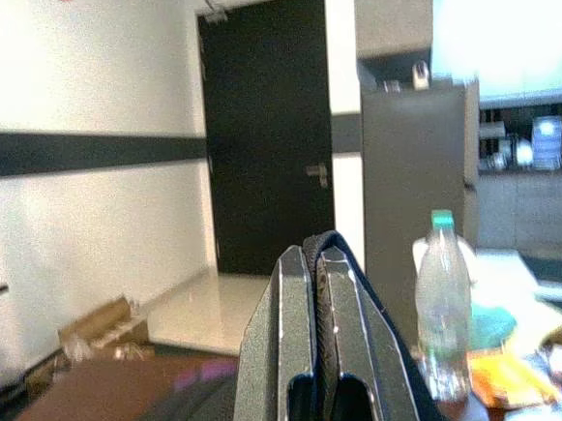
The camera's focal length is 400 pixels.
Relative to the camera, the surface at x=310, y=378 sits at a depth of 0.066 metres.
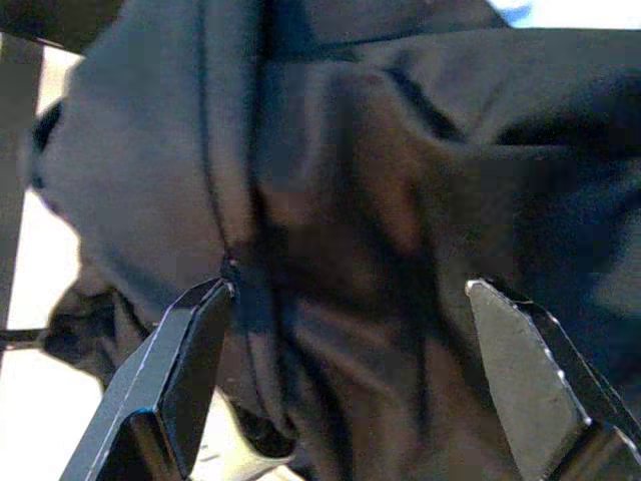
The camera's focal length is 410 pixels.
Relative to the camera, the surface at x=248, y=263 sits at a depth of 0.121 metres.
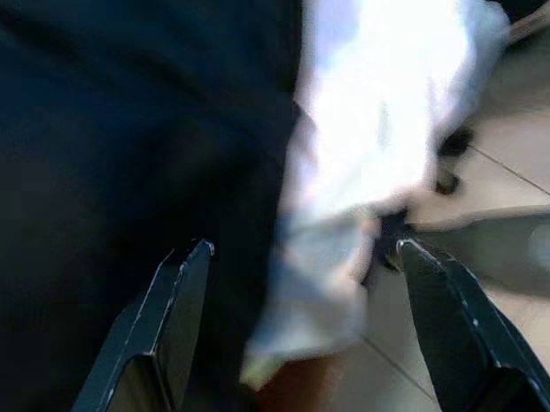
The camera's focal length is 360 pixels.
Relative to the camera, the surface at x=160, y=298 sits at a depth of 0.078 metres.
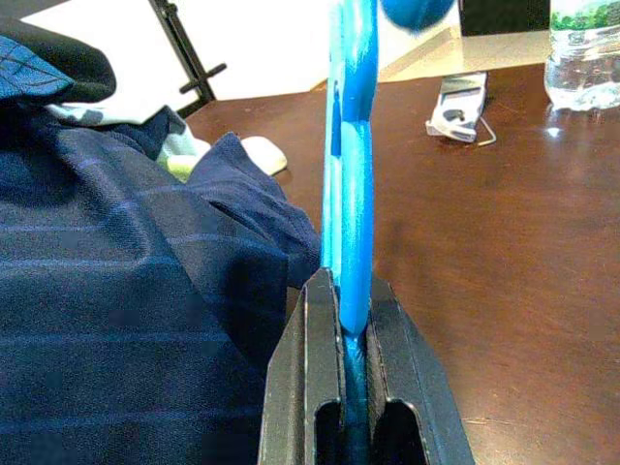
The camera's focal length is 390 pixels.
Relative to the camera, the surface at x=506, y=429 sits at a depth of 0.190 metres.
